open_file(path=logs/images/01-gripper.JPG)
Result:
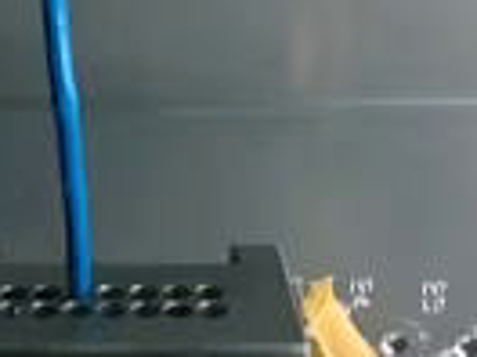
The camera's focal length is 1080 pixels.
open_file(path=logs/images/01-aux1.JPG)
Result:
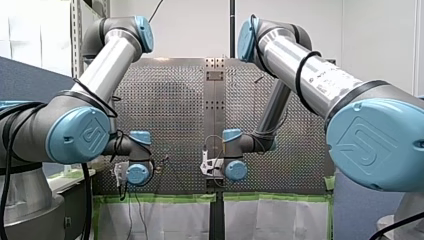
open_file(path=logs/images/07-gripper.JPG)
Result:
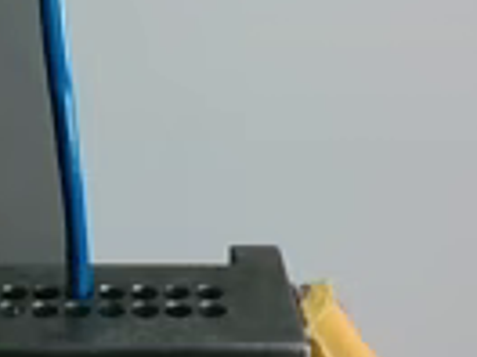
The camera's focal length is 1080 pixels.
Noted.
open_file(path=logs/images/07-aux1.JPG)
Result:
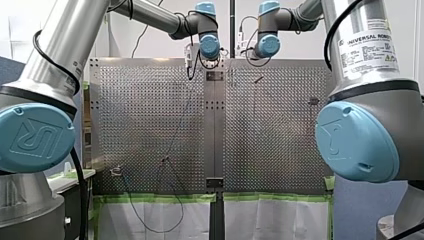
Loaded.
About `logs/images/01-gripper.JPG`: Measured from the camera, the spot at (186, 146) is thirty-one centimetres away.
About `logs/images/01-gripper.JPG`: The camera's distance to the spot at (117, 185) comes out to thirty-two centimetres.
